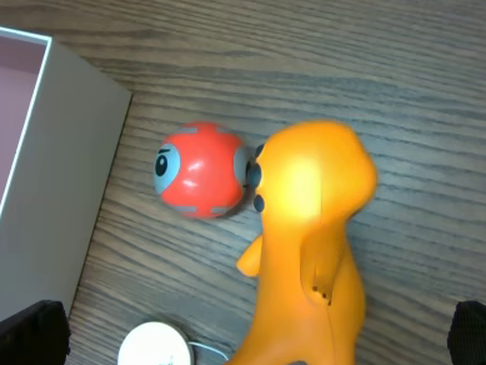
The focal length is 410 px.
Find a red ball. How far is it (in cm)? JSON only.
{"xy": [201, 158], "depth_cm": 22.6}
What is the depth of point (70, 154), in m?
0.248
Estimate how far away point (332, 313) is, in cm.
19.6
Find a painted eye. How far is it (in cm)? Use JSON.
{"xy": [169, 159], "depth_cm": 22.8}
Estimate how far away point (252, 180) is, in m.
0.224
